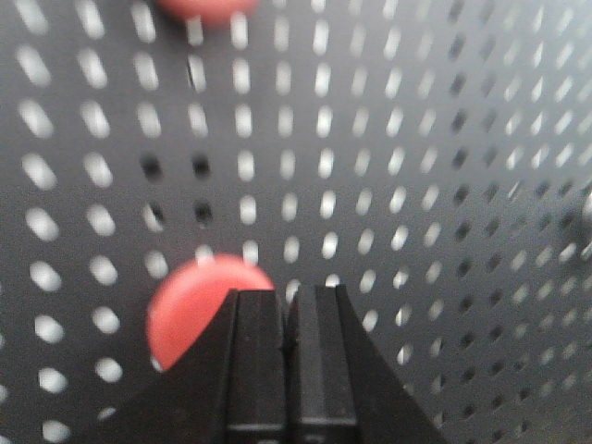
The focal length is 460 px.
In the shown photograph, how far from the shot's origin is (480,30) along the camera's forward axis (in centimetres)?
18.8

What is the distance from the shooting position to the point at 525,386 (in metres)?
0.216

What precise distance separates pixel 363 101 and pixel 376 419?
0.424 ft

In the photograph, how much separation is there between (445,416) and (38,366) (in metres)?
0.164

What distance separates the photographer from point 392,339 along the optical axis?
18.8cm

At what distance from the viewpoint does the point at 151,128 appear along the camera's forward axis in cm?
14.6

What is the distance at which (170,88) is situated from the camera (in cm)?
14.7

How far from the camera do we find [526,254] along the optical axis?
0.683ft

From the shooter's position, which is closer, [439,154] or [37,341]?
[37,341]

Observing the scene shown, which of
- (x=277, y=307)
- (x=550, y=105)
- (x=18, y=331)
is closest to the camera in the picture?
(x=277, y=307)

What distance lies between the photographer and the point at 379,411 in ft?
0.225

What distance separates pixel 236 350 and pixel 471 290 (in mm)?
145

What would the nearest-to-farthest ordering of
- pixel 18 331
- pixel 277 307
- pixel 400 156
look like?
1. pixel 277 307
2. pixel 18 331
3. pixel 400 156

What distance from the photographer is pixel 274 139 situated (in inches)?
6.39

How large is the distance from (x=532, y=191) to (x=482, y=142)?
37mm

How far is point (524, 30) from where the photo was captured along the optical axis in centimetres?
19.8

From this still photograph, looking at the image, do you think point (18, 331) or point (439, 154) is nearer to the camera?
point (18, 331)

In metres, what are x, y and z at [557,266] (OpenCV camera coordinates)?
(0.127, 0.030, 0.215)

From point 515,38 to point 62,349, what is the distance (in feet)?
0.691

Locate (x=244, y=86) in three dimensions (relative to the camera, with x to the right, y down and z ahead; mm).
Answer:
(-14, -40, 156)

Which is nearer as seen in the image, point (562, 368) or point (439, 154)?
point (439, 154)

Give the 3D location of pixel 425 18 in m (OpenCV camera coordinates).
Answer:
(0.055, -0.072, 0.179)

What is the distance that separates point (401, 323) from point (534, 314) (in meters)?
0.072
